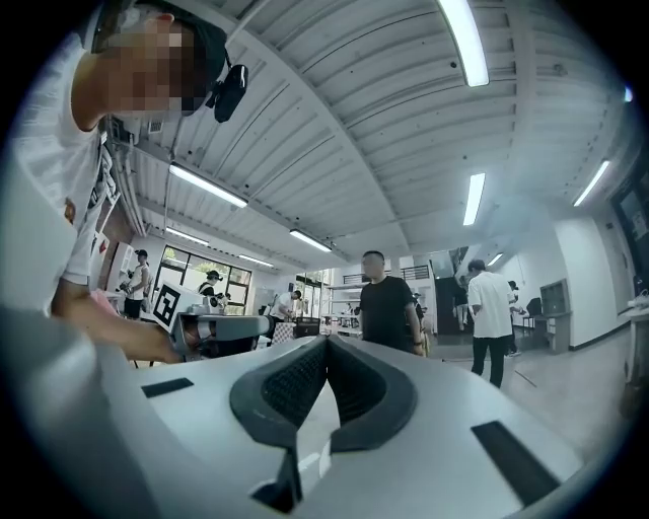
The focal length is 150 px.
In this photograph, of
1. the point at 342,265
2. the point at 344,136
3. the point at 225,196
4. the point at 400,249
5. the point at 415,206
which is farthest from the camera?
the point at 342,265

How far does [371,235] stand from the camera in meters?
3.693

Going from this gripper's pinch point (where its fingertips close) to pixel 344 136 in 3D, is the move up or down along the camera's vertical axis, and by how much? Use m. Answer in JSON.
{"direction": "up", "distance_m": 1.299}

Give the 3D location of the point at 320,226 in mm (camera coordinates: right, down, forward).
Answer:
(-134, -755, 3377)

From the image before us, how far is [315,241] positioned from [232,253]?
3.817 meters

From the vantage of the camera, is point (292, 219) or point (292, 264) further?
point (292, 264)

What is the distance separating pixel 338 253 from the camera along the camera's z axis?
4652 mm

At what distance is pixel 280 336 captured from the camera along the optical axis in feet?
10.485

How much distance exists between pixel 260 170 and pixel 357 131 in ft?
4.750

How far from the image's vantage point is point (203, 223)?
330.9 centimetres

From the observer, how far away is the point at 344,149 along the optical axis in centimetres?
164.5

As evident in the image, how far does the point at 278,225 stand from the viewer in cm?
306.7

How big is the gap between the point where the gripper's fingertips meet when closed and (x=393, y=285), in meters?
1.232

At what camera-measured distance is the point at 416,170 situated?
178.7 centimetres

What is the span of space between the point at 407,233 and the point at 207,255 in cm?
654.9

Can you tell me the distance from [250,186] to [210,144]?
901 mm

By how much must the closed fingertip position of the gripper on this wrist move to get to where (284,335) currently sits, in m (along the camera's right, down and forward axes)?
(-0.935, 1.609, 3.029)

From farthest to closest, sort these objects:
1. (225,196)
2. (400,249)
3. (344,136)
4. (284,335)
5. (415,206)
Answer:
(400,249), (284,335), (415,206), (225,196), (344,136)

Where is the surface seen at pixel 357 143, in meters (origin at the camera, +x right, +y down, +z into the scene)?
(0.363, -1.391, 1.546)

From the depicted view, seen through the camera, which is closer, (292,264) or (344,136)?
(344,136)

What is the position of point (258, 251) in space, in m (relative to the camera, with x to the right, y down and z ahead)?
(-2.166, -0.261, 4.575)

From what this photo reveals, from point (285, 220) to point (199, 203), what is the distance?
1925mm

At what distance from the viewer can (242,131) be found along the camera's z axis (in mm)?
1367

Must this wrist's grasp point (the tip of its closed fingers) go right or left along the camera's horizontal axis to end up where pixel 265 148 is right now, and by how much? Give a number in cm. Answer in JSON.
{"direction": "left", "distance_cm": 78.3}

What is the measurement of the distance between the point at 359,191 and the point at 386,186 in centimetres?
43.5

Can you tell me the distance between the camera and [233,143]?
1.503m
